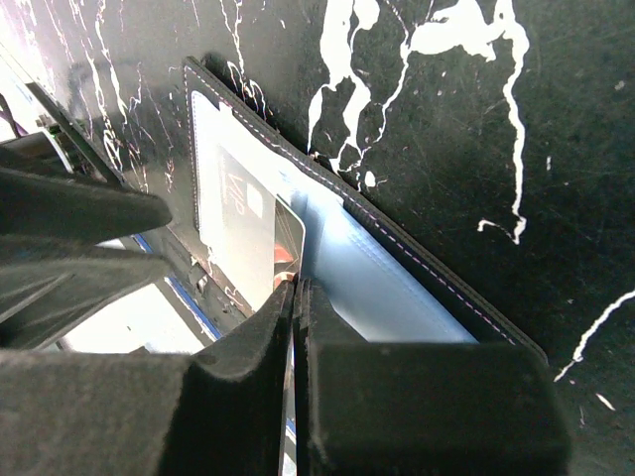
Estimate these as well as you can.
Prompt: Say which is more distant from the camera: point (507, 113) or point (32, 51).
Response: Point (32, 51)

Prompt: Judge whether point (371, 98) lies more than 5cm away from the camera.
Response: Yep

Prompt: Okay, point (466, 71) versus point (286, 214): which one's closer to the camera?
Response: Point (466, 71)

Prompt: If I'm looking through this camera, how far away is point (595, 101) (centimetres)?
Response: 6.7cm

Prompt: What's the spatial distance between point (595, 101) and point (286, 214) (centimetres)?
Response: 9.7cm

